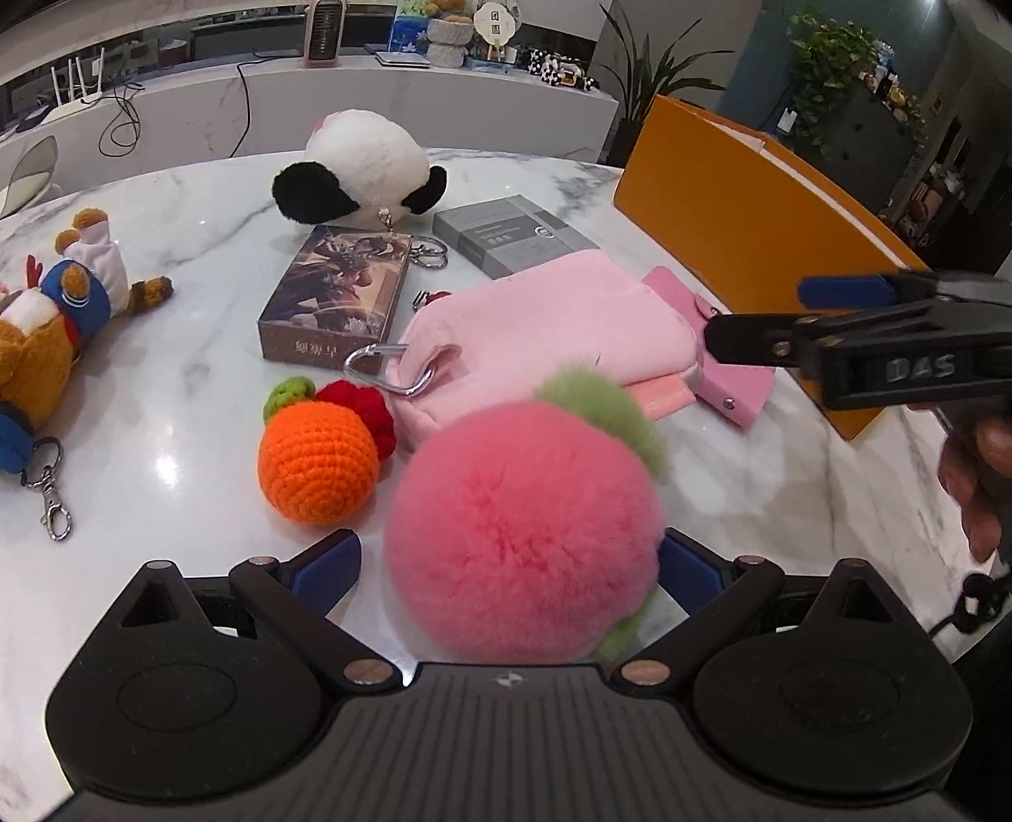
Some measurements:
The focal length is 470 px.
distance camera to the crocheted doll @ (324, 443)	0.139 m
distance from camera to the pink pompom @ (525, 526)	0.107 m
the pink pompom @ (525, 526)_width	0.073 m
